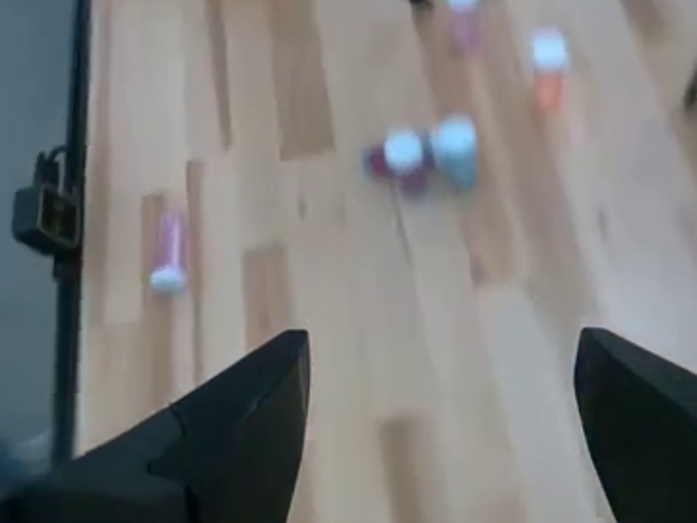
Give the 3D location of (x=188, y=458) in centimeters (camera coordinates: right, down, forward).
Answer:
(-1.6, 2.0, 6.4)

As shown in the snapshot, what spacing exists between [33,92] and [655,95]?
69.80 inches

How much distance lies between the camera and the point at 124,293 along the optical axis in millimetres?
528

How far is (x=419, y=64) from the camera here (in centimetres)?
54.4

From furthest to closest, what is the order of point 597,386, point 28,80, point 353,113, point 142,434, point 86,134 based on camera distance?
point 28,80
point 86,134
point 353,113
point 597,386
point 142,434

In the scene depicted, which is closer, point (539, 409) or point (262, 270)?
point (539, 409)

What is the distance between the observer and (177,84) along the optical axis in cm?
59.8

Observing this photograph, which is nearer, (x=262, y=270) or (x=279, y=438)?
(x=279, y=438)

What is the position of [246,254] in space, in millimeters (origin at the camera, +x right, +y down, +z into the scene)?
(-81, -6, 515)

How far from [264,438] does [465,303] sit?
0.391 metres

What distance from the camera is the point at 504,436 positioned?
1.373ft

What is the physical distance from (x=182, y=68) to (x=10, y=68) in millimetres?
1551

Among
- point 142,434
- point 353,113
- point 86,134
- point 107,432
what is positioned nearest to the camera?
point 142,434

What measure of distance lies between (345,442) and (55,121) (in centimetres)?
160.9

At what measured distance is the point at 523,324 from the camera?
1.450ft

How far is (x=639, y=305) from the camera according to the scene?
0.427 metres

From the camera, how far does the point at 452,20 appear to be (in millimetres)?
549

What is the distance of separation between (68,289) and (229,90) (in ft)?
0.736

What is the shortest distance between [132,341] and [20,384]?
1.144 metres

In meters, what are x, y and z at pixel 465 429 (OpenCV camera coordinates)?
(0.081, 0.114, 0.426)

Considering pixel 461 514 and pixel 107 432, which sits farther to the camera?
pixel 107 432

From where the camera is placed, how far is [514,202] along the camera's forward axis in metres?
0.477

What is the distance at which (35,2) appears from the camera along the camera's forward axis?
1940mm
